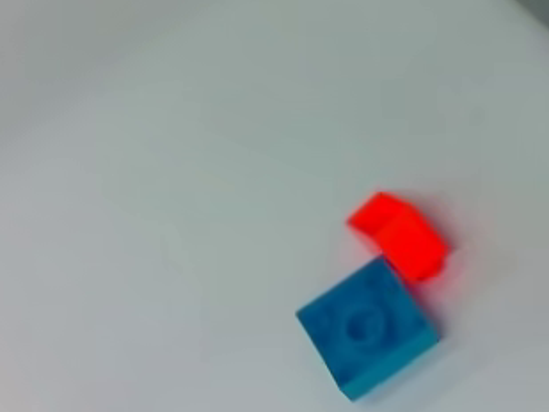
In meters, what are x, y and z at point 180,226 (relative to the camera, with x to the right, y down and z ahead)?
(-0.033, 0.007, 0.381)

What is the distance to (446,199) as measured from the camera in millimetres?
338

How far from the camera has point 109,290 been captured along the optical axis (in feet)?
1.25

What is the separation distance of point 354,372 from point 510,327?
1.84 inches

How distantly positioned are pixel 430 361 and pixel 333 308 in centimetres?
3.3

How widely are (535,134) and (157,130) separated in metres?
0.15

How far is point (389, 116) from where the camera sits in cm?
36.5

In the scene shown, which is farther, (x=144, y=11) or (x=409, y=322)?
(x=144, y=11)

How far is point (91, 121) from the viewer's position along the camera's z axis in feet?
1.41

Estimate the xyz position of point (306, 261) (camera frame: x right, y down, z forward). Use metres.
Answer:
(0.010, 0.018, 0.349)

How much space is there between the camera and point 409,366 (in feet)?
1.03

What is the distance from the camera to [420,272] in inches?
12.51

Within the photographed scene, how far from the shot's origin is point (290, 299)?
344 millimetres

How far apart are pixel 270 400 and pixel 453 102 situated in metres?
0.12

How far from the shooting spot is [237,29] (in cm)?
41.9

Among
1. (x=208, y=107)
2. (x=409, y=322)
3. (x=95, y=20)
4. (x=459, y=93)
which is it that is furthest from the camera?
(x=95, y=20)

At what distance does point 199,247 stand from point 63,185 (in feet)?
0.24

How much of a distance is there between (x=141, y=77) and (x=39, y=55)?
0.06 m

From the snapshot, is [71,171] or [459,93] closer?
[459,93]

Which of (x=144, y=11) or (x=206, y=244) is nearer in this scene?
(x=206, y=244)

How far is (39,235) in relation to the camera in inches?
16.10

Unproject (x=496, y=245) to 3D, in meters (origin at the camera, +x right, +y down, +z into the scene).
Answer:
(0.067, 0.012, 0.322)

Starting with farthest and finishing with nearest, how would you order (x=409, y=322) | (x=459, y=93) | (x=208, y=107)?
1. (x=208, y=107)
2. (x=459, y=93)
3. (x=409, y=322)
